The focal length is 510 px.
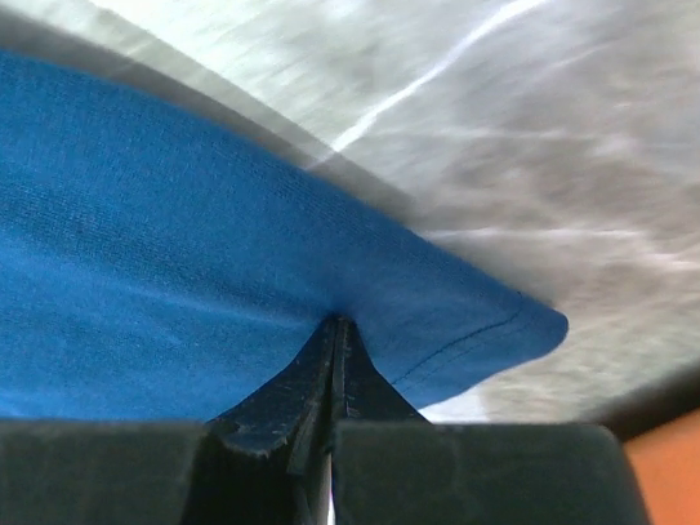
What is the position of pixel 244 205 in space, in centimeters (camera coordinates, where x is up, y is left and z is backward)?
(1.2, 2.3, -10.9)

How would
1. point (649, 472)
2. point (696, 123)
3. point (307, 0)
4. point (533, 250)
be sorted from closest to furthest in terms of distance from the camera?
point (307, 0) → point (696, 123) → point (533, 250) → point (649, 472)

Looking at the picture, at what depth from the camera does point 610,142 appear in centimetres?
11.1

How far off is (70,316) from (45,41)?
0.08m

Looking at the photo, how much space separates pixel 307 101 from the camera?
0.10m

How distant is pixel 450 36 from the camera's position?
8.9 centimetres

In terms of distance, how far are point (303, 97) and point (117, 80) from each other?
0.107ft

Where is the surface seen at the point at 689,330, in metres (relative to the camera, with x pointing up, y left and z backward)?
(-0.024, -0.121, -0.177)

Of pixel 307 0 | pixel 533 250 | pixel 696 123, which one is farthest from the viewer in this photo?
pixel 533 250

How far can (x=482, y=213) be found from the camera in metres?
0.12

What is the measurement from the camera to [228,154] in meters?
0.10

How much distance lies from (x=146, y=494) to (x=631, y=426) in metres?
0.26

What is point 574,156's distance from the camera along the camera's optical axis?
0.369ft

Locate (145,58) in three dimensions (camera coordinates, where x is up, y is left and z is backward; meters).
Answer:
(0.035, 0.035, -0.086)

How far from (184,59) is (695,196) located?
12.3cm

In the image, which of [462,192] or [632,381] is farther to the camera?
[632,381]

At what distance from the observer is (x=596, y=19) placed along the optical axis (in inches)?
3.52

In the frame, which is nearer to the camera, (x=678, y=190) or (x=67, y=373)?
(x=678, y=190)

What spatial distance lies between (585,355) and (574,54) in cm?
12.2

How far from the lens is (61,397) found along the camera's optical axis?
0.539 feet

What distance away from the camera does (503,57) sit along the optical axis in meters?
0.09

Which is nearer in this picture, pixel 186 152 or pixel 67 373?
pixel 186 152
